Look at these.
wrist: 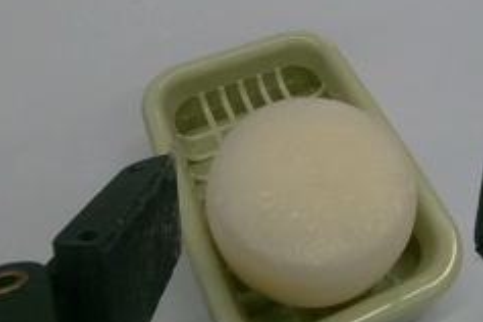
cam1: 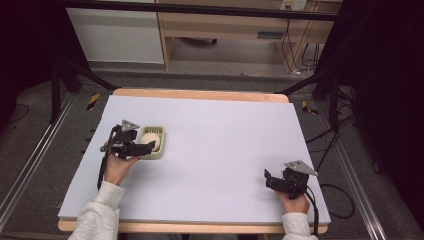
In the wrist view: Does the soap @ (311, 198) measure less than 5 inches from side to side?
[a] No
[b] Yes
b
